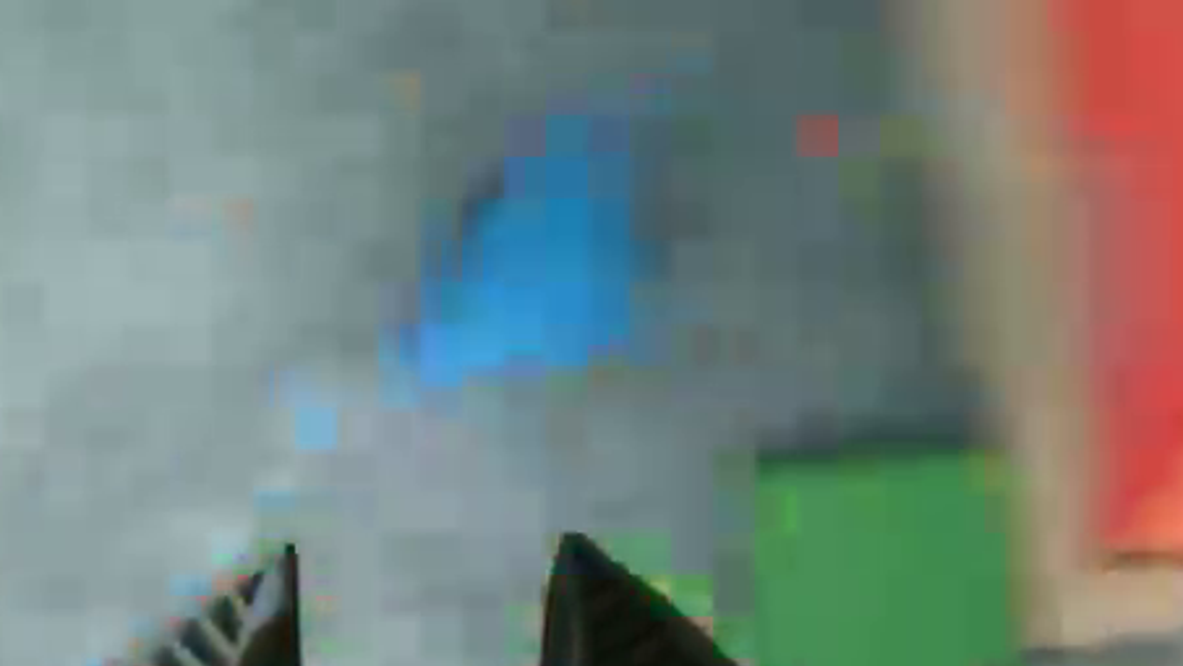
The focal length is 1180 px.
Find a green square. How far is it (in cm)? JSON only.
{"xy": [881, 568], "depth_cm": 16.7}
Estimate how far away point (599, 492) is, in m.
0.172
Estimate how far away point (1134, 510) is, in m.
0.162
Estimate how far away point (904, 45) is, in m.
0.156
